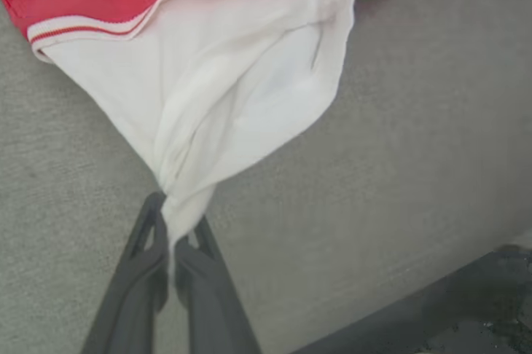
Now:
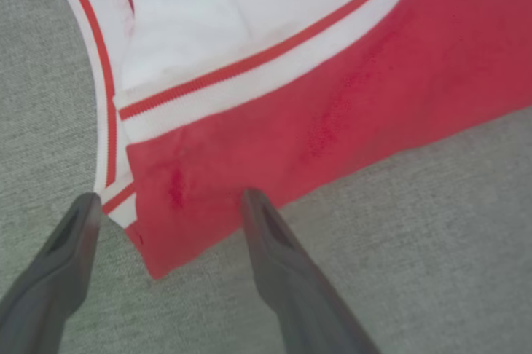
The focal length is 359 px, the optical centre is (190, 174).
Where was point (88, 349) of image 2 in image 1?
[11, 157]
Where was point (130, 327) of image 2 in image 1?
[41, 143]
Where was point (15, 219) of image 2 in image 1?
out of view
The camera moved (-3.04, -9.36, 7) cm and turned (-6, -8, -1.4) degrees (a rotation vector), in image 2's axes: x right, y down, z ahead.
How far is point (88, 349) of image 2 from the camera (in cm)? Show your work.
Match in image 1: (11, 157)
Lens distortion: small
With the camera's turn undone = (11, 157) rotated by (6, 8, 1.4) degrees = (69, 117)
Disparity in y = 117 − 349 = -232 px
Pixels from centre = 117 − 174 = -57 px
Depth = (focal length × move down − pixels from centre × move ahead) ÷ disparity = (359 × (-9.36) − (-57) × 7) ÷ (-232) = (-3360.24 − (-399)) ÷ (-232) = -2961.24 ÷ (-232) = 12.8 cm
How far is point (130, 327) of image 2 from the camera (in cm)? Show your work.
Match in image 1: (41, 143)
Lens distortion: small
With the camera's turn undone = (41, 143) rotated by (6, 8, 1.4) degrees = (96, 104)
Disparity in y = 104 − 327 = -223 px
Pixels from centre = 104 − 174 = -70 px
Depth = (focal length × move down − pixels from centre × move ahead) ÷ disparity = (359 × (-9.36) − (-70) × 7) ÷ (-223) = (-3360.24 − (-490)) ÷ (-223) = -2870.24 ÷ (-223) = 12.9 cm
